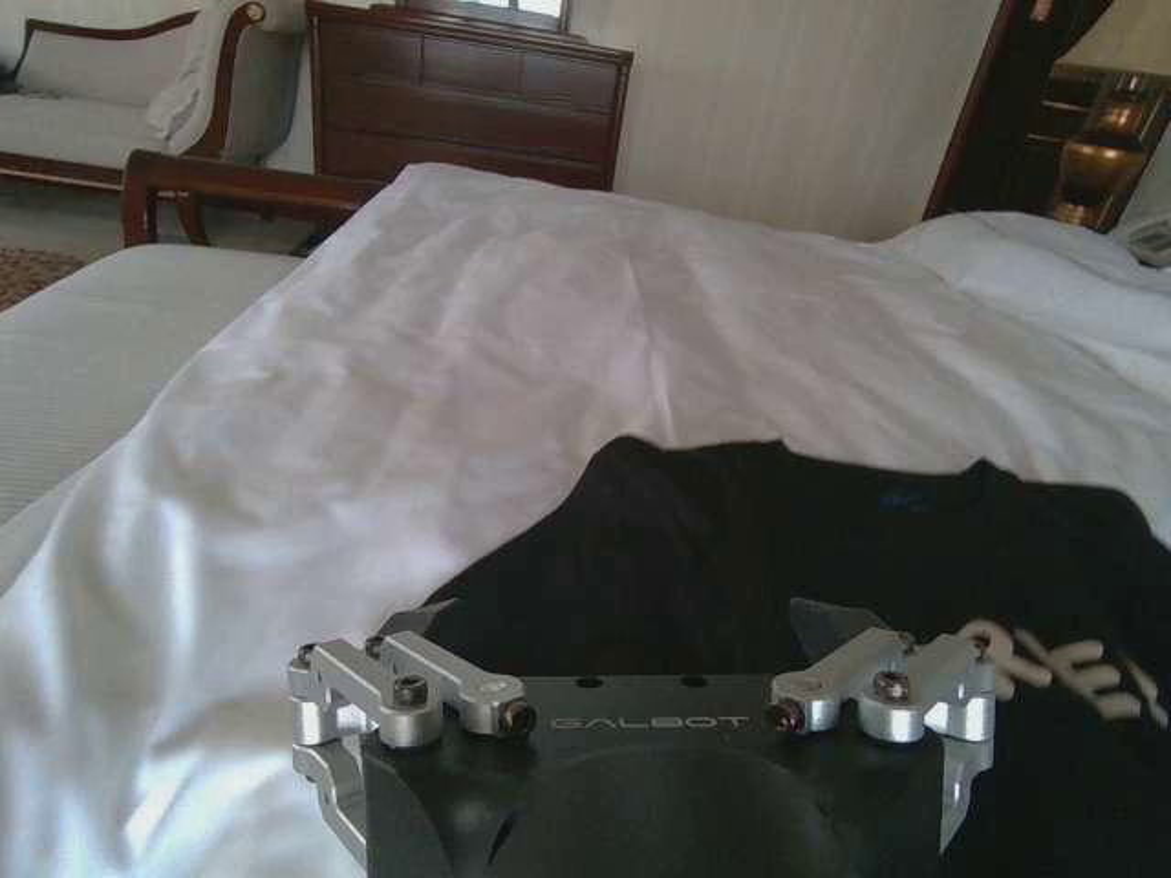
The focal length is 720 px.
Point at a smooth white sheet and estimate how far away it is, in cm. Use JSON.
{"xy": [425, 385], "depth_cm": 59.6}
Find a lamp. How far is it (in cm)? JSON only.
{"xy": [1104, 160], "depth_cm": 204.2}
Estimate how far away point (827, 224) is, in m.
3.376
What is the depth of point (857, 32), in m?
2.995
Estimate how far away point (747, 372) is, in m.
0.730
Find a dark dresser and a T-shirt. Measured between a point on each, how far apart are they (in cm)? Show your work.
Dark dresser: pixel (412, 86), depth ~ 260.4 cm
T-shirt: pixel (668, 567), depth ~ 40.1 cm
Gap across the image ~ 153.9 cm
Depth gap = 260.4 - 40.1 = 220.3 cm
Straight-line distance = sqrt(gap across the image**2 + depth gap**2) = sqrt(153.9**2 + 220.3**2) = 268.7 cm
